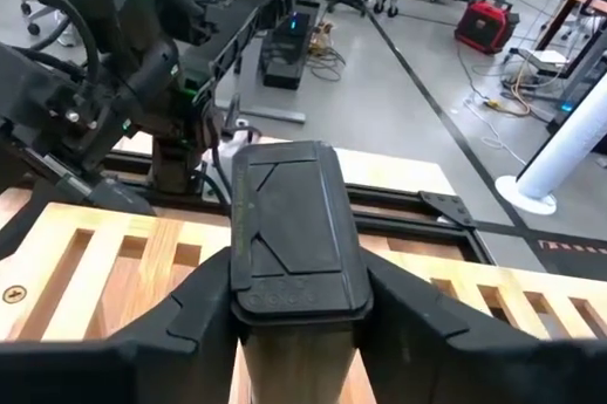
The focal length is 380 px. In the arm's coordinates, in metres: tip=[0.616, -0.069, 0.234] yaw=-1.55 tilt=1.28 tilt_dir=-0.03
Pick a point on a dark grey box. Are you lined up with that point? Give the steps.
Dark grey box: at (300, 241)
Spot straight below the gripper: (290, 265)
Offset right in the image ≈ -0.003 m
Offset up in the image ≈ -0.012 m, after correcting for the viewing angle (in raw pixels, the point is above the landing spot)
Image right, in the arm's axes = (cos(yaw), sin(yaw)) = (cos(-1.55), sin(-1.55)) = (0.021, -1.000)
Image up, in the arm's axes = (-sin(yaw), cos(yaw)) = (1.000, 0.021)
Move = offset right · image right + offset up · image up = -0.003 · (0.021, -1.000) + (-0.012) · (1.000, 0.021) = (-0.012, 0.003) m
New position = tip + move = (0.616, -0.069) + (-0.012, 0.003) = (0.604, -0.066) m
Length of the move = √((-0.012)² + 0.003²) = 0.012 m
Lined up (within 0.02 m)? 0.012 < 0.02, so yes
